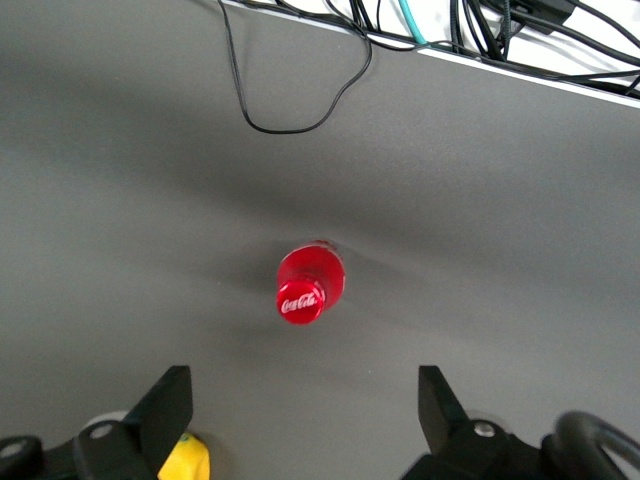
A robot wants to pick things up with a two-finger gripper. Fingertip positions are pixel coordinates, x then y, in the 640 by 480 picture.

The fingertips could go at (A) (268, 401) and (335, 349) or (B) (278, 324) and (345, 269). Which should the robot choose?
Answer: B

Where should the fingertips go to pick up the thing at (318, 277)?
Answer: [[274, 262], [345, 297]]

